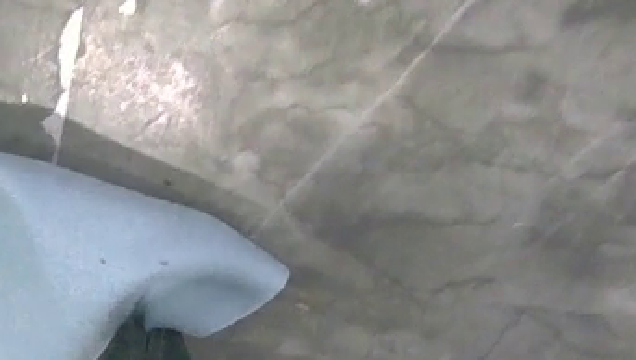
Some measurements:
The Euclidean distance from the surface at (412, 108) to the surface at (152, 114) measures 4.2 cm.
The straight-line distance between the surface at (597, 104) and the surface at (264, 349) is 7.0 cm.
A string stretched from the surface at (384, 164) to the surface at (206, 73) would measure 3.3 cm.
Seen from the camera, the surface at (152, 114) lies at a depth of 13.4 cm.
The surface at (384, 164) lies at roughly 13.6 cm from the camera.
